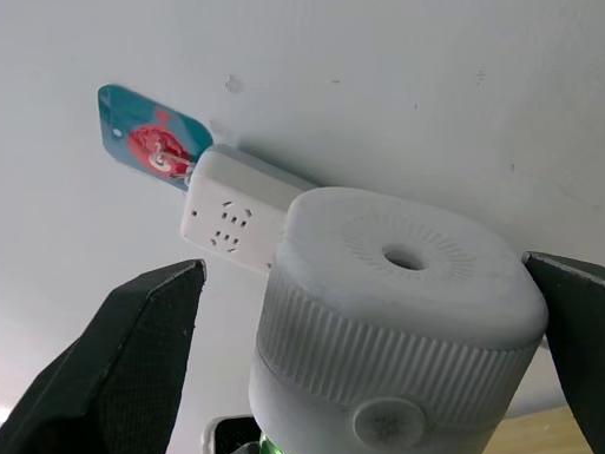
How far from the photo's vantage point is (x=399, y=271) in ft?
0.267

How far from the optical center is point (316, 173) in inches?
11.19

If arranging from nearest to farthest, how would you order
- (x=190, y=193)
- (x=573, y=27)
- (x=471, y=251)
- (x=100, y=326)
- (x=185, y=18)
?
(x=100, y=326) → (x=471, y=251) → (x=573, y=27) → (x=185, y=18) → (x=190, y=193)

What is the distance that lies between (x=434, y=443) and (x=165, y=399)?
0.049 metres

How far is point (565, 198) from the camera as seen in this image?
23.4 cm

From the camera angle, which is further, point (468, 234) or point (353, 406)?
point (468, 234)

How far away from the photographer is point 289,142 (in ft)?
0.885

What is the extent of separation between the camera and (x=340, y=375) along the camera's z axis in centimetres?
7.5

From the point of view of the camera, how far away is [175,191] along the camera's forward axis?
0.336m

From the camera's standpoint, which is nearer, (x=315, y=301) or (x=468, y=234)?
(x=315, y=301)

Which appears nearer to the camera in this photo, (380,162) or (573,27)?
(573,27)

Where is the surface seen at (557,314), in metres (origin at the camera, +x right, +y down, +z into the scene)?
(0.048, 0.017, 0.085)

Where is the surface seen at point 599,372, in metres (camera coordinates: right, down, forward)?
(0.048, 0.024, 0.072)

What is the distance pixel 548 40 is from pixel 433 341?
0.522 ft

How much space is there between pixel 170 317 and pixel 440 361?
48 millimetres

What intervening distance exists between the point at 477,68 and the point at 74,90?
0.770ft

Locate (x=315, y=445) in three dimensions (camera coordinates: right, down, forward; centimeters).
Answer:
(0.2, 3.8, 8.2)

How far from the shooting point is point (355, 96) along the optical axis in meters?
0.229

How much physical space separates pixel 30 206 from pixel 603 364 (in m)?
0.452

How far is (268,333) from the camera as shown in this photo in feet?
0.272

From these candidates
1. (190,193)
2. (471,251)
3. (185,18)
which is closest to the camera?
(471,251)

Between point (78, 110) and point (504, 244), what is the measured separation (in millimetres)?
287

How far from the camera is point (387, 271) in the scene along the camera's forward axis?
0.080 metres
